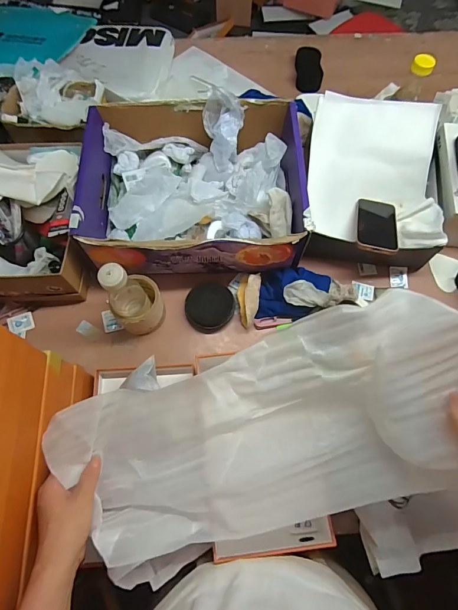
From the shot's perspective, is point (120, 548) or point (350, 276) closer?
point (120, 548)

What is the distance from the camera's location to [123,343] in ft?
2.259

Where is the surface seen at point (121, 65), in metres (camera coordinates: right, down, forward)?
(-0.272, -0.605, 0.913)

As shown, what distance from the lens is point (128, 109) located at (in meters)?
0.731

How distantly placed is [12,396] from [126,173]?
1.715 ft

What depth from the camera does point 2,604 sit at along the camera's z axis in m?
0.361

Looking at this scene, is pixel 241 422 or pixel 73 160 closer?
pixel 241 422

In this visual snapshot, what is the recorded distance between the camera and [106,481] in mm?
475

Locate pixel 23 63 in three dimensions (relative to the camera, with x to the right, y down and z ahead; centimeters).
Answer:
(-47.4, -55.9, 83.5)

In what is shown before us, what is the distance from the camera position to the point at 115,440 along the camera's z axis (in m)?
0.495

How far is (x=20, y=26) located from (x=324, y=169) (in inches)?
36.50

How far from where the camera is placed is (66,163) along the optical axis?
71.7cm

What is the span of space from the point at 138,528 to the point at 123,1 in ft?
8.169

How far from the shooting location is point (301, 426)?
46.2 cm

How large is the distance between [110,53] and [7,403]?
931 millimetres

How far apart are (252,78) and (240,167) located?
36.9cm

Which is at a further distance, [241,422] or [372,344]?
[241,422]

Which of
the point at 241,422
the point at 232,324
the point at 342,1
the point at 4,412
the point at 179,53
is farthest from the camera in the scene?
the point at 342,1

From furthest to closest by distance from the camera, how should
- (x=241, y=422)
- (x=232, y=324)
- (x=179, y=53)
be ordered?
(x=179, y=53)
(x=232, y=324)
(x=241, y=422)

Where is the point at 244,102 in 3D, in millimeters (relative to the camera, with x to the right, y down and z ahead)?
(31, -398, 709)

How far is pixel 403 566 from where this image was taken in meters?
0.474

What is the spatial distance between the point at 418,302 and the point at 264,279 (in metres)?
0.374

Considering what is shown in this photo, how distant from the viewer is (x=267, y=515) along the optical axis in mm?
451
